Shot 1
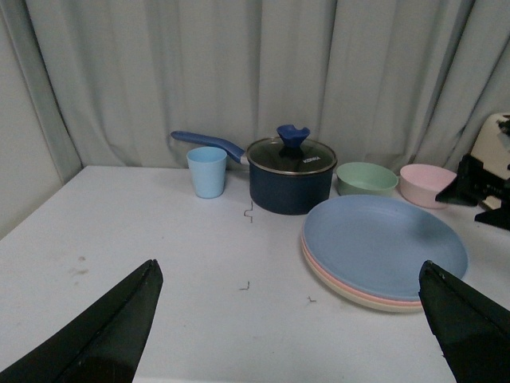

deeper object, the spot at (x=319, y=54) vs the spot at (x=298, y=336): The spot at (x=319, y=54)
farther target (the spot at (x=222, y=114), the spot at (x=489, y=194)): The spot at (x=222, y=114)
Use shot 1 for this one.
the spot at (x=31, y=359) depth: 6.2 cm
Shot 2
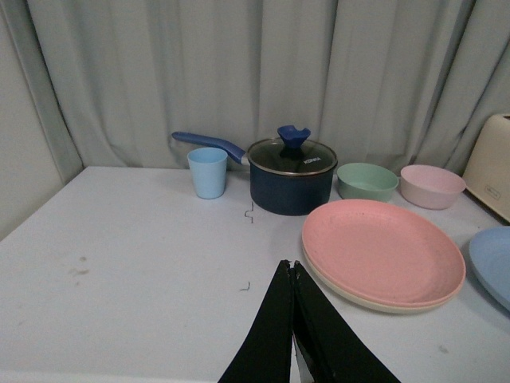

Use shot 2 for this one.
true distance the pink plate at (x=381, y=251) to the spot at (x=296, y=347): 44.7 cm
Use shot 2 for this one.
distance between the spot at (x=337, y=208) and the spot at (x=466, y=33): 38.1 cm
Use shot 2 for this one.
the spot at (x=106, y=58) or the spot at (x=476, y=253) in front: The spot at (x=476, y=253)
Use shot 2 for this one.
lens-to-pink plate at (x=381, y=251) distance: 49.1 cm
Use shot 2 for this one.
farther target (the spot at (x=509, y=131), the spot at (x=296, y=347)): The spot at (x=509, y=131)
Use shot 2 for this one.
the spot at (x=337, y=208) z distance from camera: 54.9 cm
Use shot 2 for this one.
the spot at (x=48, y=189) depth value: 63.4 cm
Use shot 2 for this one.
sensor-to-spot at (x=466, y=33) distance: 55.3 cm
